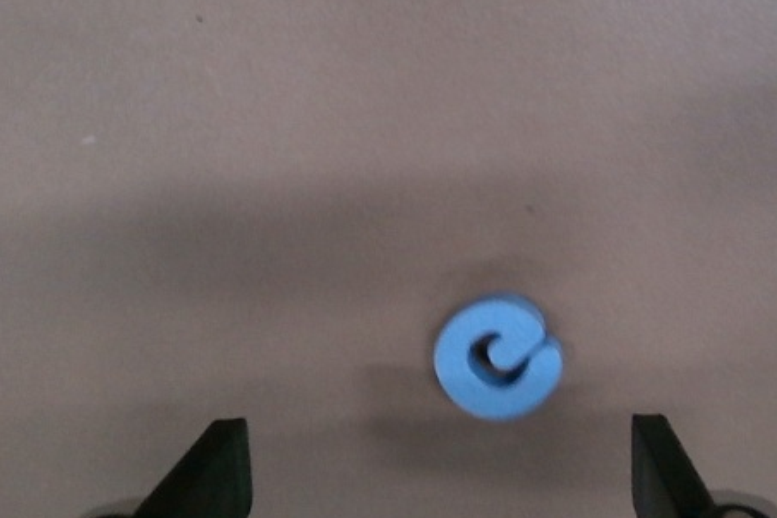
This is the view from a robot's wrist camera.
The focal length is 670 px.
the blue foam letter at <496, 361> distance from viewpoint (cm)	17.0
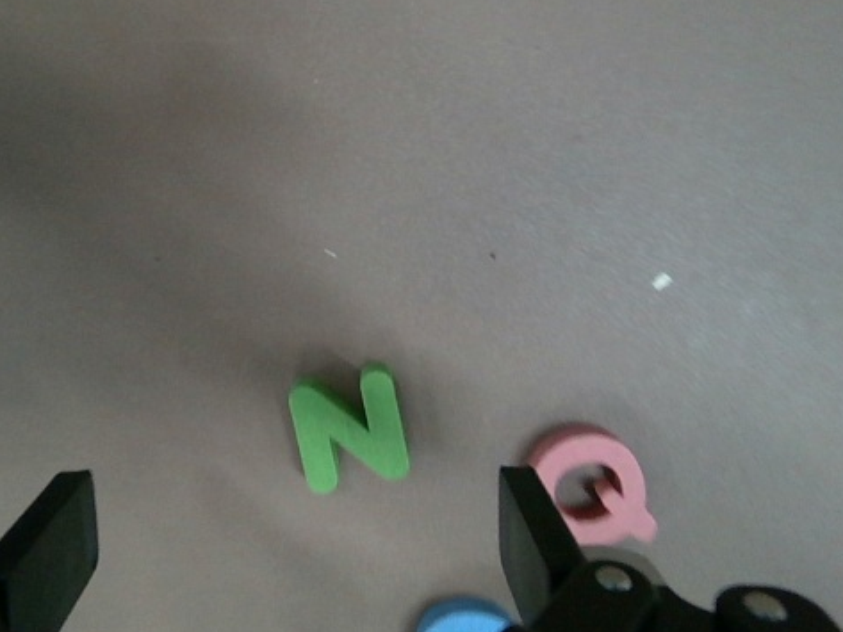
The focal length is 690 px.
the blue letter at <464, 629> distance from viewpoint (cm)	19.6
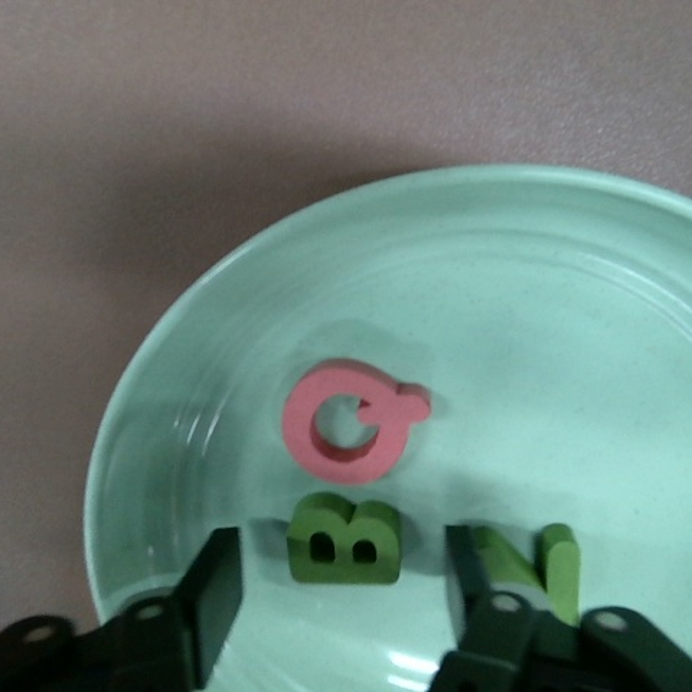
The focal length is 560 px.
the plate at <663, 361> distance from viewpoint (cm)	13.9
